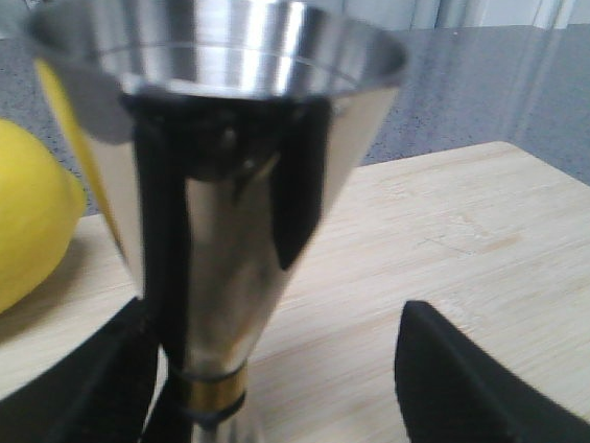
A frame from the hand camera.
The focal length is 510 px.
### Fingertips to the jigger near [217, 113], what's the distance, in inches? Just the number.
3.1

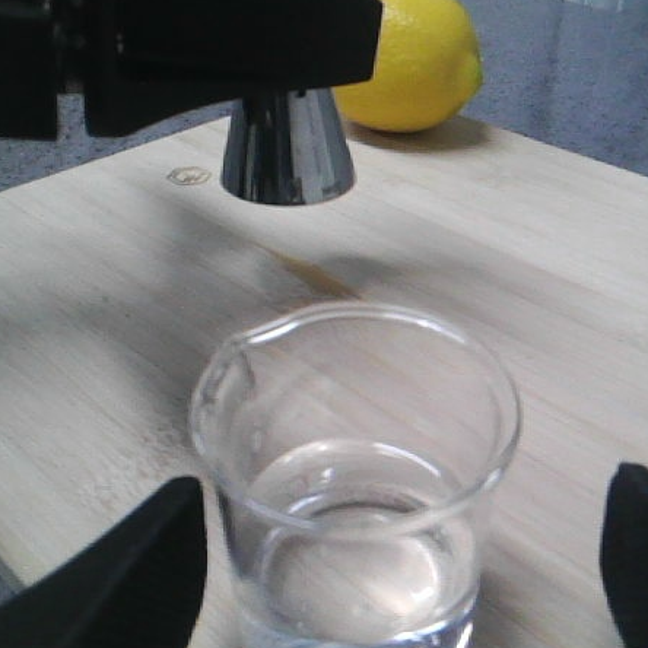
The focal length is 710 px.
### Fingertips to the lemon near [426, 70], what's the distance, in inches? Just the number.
9.0

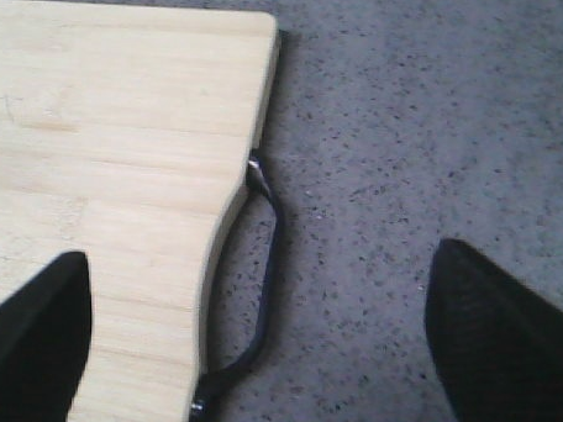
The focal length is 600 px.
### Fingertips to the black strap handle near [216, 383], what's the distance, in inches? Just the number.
4.8

